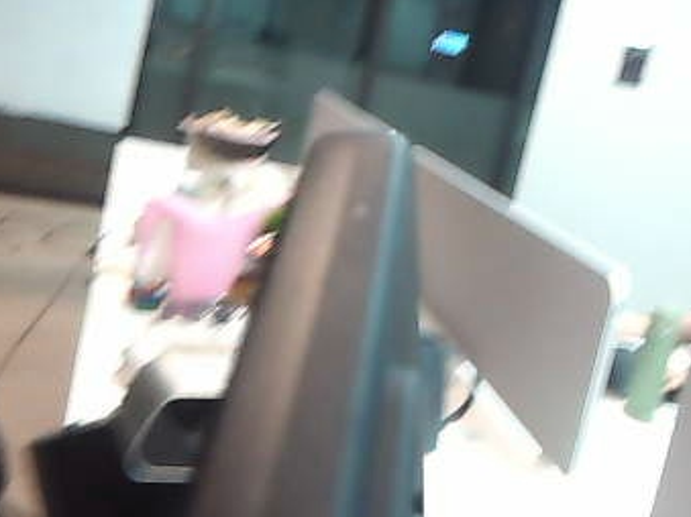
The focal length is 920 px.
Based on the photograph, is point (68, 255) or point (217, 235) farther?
point (68, 255)

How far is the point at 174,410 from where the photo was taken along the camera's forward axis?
9.47 inches

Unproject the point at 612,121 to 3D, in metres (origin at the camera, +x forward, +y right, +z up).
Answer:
(3.915, 1.161, 0.597)

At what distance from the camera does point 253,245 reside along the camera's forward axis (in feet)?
6.076

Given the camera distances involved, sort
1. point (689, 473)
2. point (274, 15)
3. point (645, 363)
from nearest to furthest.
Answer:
point (689, 473) < point (645, 363) < point (274, 15)

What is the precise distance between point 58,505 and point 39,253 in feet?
14.093

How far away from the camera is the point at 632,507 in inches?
55.39

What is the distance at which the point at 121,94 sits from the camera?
409.4 centimetres

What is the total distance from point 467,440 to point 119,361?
1.900 ft

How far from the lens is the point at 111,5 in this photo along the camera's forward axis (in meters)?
3.984

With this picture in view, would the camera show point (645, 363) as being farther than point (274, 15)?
No

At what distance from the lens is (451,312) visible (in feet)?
6.409

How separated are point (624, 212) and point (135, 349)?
112.40 inches

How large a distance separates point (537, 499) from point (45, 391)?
6.825 feet

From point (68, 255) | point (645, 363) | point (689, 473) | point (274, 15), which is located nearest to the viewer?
point (689, 473)

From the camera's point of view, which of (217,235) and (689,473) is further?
(217,235)

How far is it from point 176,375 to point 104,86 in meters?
4.013

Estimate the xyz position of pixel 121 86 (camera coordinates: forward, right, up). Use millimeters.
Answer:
(4083, -955, 743)

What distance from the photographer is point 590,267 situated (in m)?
1.426

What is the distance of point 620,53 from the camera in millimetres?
3873

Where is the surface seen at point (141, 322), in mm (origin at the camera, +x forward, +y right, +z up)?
(1776, -370, -115)

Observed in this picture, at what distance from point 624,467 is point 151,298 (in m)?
0.922

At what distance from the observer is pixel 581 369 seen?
1.409 metres
